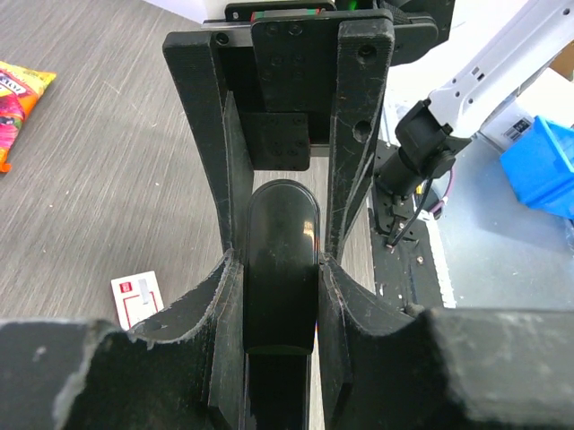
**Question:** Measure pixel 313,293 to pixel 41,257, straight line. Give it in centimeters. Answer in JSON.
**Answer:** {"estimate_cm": 30.7}

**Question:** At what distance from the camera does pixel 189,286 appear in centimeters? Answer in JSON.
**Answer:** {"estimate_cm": 36.0}

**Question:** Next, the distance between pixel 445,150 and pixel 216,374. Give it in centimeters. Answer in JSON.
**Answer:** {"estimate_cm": 45.1}

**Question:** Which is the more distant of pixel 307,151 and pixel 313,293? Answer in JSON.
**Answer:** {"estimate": "pixel 307,151"}

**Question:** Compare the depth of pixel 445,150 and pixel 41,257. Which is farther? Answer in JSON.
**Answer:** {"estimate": "pixel 445,150"}

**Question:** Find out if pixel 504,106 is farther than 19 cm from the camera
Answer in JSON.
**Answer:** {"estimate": true}

